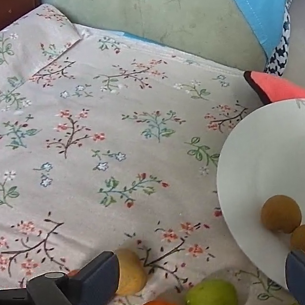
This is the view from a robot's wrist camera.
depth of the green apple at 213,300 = 196 mm
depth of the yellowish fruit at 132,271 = 208 mm
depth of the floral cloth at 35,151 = 299 mm
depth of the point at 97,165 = 294 mm
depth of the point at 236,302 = 201 mm
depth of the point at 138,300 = 219 mm
